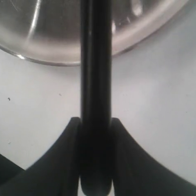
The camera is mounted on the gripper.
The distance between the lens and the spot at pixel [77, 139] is 10 cm.
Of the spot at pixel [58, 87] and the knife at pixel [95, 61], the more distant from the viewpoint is the spot at pixel [58, 87].
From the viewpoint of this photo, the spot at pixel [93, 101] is 10 cm away.
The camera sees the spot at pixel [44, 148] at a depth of 22 cm.
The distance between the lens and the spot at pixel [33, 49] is 19 cm.
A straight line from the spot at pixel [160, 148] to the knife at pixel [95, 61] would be 13 cm long.
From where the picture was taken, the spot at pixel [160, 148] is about 19 cm away.
